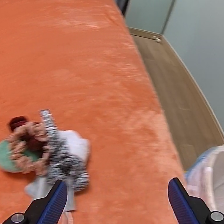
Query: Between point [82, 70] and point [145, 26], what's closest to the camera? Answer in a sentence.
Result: It looks like point [82, 70] is nearer.
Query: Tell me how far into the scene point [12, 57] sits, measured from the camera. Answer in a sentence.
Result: I'd say 44 centimeters.
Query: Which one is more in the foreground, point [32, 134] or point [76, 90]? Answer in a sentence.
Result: Point [32, 134] is nearer.
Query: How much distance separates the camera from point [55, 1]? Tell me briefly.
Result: Approximately 83 centimeters.
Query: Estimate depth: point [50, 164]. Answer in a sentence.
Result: The depth is 24 centimeters.
